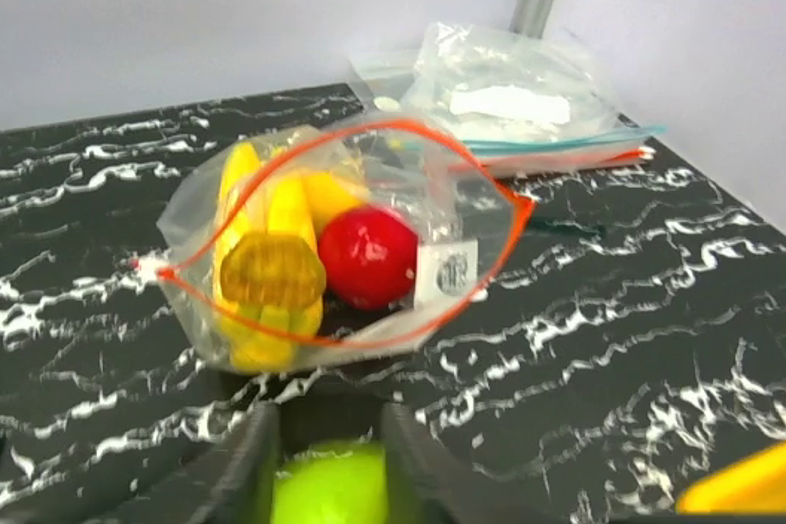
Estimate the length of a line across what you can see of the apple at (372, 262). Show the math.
Physical span ≈ 7.2 cm
Edge pixels: (356, 207), (385, 305)
Span in pixels = sqrt((385 - 356)^2 + (305 - 207)^2) = 102 px
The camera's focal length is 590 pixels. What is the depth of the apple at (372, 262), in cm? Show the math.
Distance = focal length * physical span / span in pixels = 590 * 7.2 / 102 = 41.6 cm
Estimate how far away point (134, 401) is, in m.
0.376
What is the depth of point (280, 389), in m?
0.391
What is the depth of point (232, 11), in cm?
60.8
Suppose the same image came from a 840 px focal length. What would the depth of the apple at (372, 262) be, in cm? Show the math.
Distance = focal length * physical span / span in pixels = 840 * 7.2 / 102 = 59.3 cm
